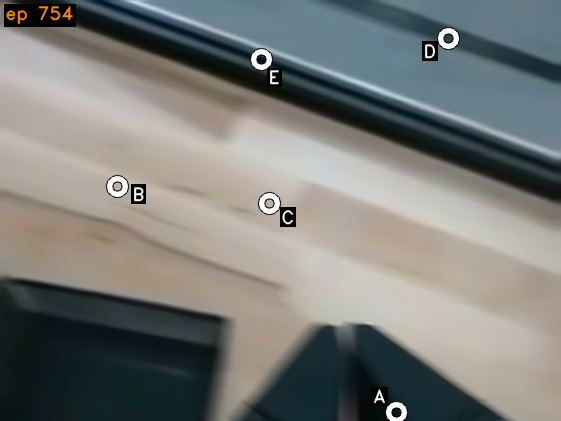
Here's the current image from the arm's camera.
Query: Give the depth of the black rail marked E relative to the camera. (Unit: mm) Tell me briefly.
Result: Depth: 430 mm.
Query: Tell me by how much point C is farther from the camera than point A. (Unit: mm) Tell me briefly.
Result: Looks like 318 mm.
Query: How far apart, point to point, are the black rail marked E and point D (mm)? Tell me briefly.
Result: About 1452 mm apart.
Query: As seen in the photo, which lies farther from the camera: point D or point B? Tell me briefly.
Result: Point D is the farther one.
